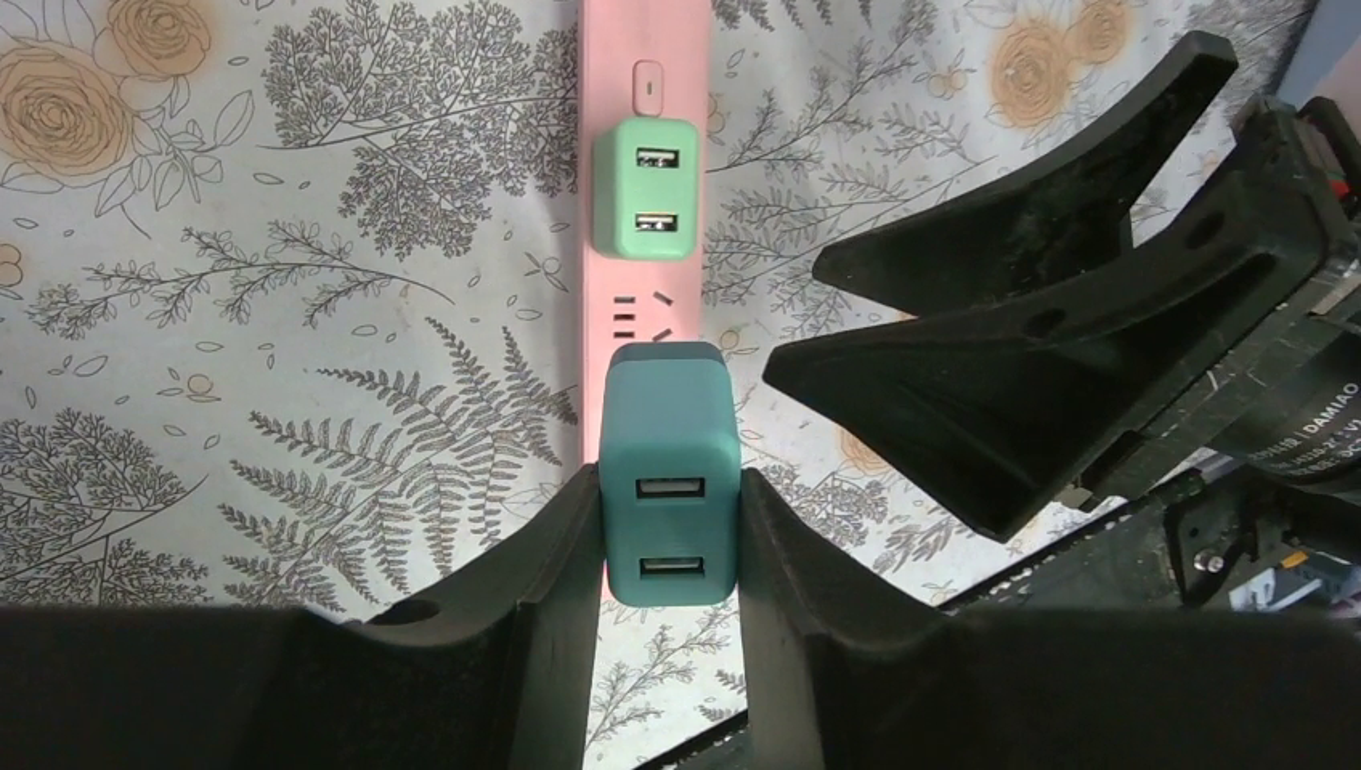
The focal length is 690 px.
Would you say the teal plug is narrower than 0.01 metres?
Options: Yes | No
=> No
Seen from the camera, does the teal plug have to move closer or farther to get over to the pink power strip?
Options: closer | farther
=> farther
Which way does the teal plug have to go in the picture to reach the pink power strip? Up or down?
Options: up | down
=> up
